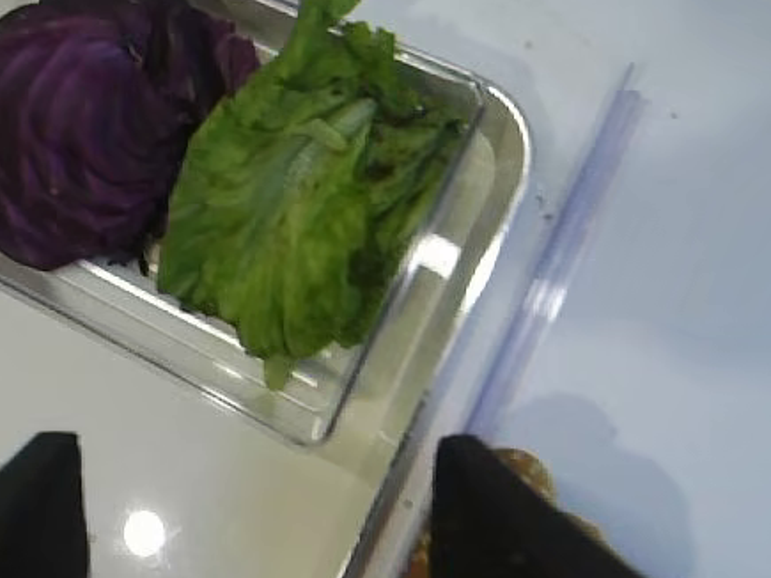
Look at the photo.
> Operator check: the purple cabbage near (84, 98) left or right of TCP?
Left
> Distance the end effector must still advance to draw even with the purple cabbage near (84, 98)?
Approx. 20.8 cm
